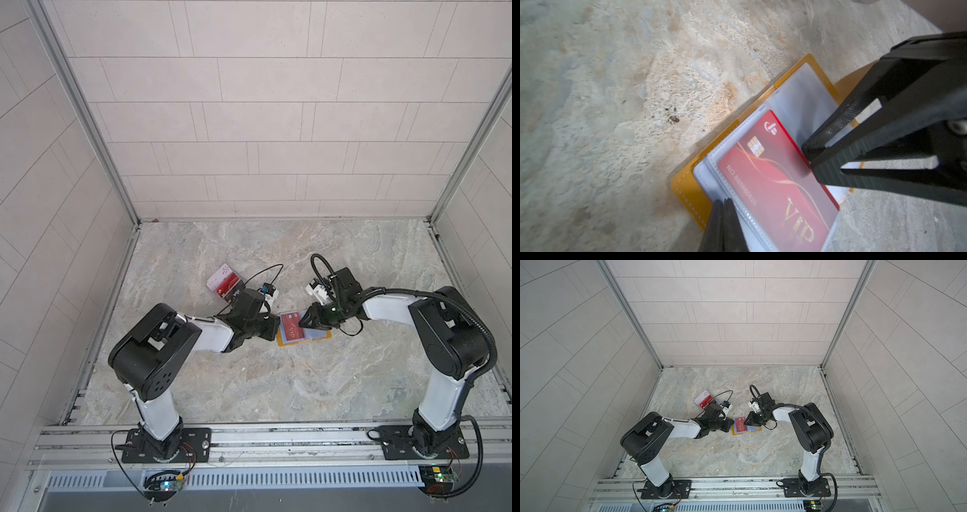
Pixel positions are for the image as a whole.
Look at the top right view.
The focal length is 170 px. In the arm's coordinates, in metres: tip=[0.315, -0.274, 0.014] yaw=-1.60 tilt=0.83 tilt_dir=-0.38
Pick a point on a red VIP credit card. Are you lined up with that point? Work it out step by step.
Red VIP credit card: pixel (771, 180)
Spot straight below the gripper: (715, 205)
Gap right in the image: about 0.033 m
Gap up in the image: about 0.013 m
Image right, in the arm's axes = (cos(yaw), sin(yaw)) = (cos(-1.60), sin(-1.60)) = (-0.029, -1.000)
Image up, in the arm's axes = (-sin(yaw), cos(yaw)) = (1.000, -0.029)
Move = gap right * image right + gap up * image up = 0.033 * (-0.029, -1.000) + 0.013 * (1.000, -0.029) = (0.012, -0.033) m
New position = tip + move = (0.315, -0.274) + (0.012, -0.033) = (0.327, -0.307) m
Distance to move = sqrt(0.012^2 + (-0.033)^2) = 0.035 m
Lined up (within 0.02 m)? 0.035 >= 0.02, so no
